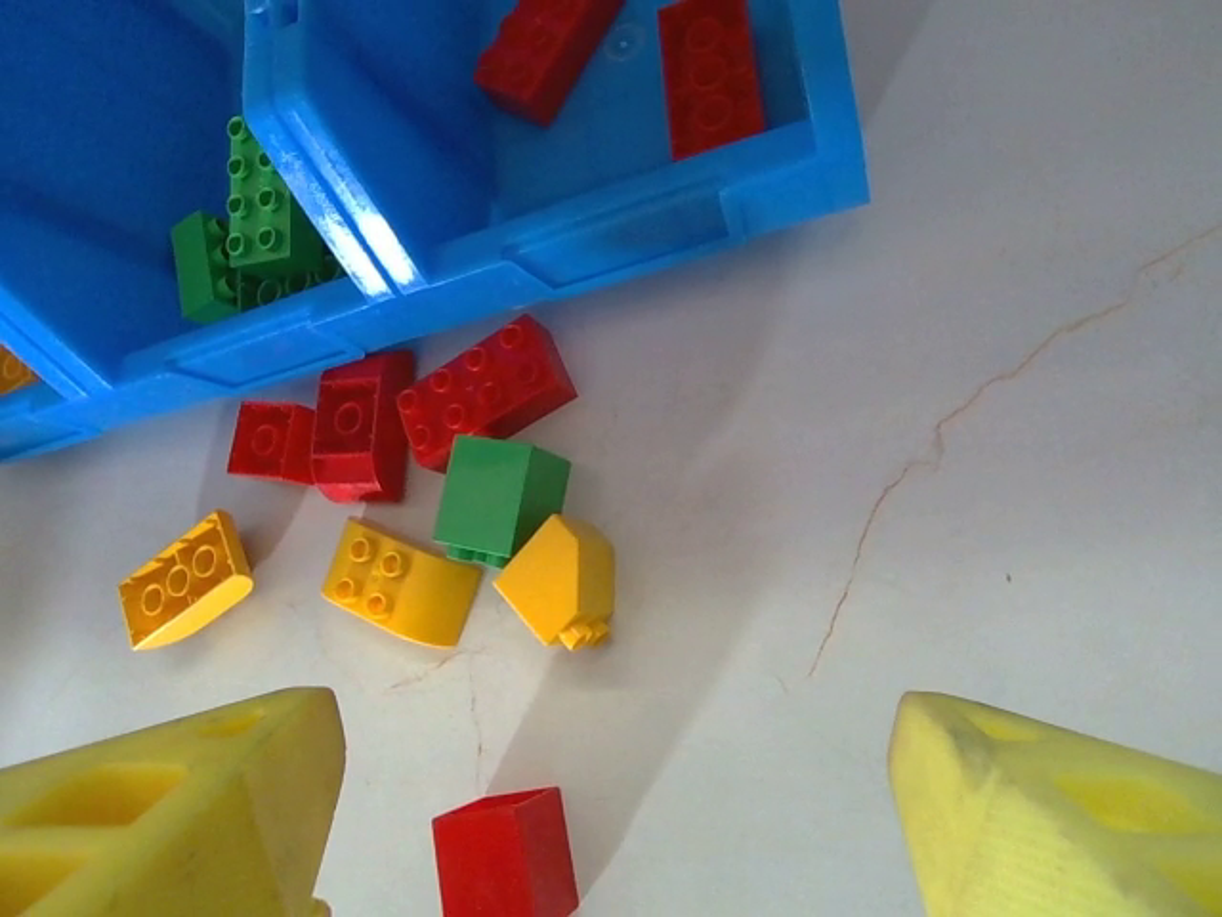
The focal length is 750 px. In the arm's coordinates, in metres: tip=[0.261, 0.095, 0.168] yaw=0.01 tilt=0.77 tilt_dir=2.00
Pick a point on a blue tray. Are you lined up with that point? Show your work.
Blue tray: at (631, 220)
Where the gripper would land if it went straight down: (796, 670)
Gap right in the picture ≈ -0.036 m
Gap up in the picture ≈ 0.133 m
Picture right, in the arm's axes = (cos(yaw), sin(yaw)) = (cos(0.01), sin(0.01)) = (1.000, 0.010)
Picture up, in the arm's axes = (-sin(yaw), cos(yaw)) = (-0.010, 1.000)
Move = gap right × picture right + gap up × picture up = -0.036 × (1.000, 0.010) + 0.133 × (-0.010, 1.000) = (-0.037, 0.133) m
Target = tip + move = (0.261, 0.095) + (-0.037, 0.133) = (0.224, 0.228) m
Distance to move = √((-0.037)² + 0.133²) = 0.138 m
Lined up (within 0.02 m)? 0.138 ≥ 0.02, so no
